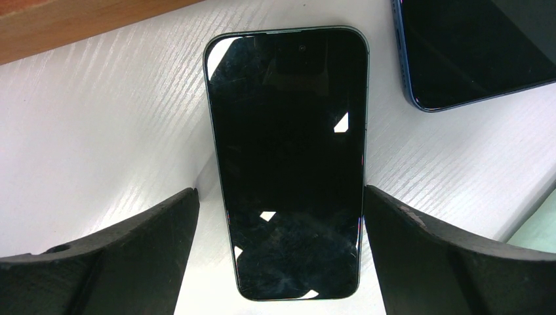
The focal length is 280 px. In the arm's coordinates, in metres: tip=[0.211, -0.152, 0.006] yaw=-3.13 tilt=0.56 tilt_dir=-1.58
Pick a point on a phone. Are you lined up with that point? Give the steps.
Phone: pixel (288, 161)
Where the gripper would land: (278, 194)
Offset right in the image ≈ 0.005 m
Offset up in the image ≈ 0.020 m
Image right, in the arm's axes = (cos(yaw), sin(yaw)) = (cos(-3.13), sin(-3.13)) = (-1.000, -0.012)
Image up, in the arm's axes = (-sin(yaw), cos(yaw)) = (0.012, -1.000)
Move = offset right * image right + offset up * image up = 0.005 * (-1.000, -0.012) + 0.020 * (0.012, -1.000) = (-0.005, -0.020) m
Goal = tip + move = (0.211, -0.152) + (-0.005, -0.020) = (0.206, -0.172) m
Length of the move = sqrt((-0.005)^2 + (-0.020)^2) = 0.021 m
Lined up (within 0.02 m)? 0.021 >= 0.02, so no
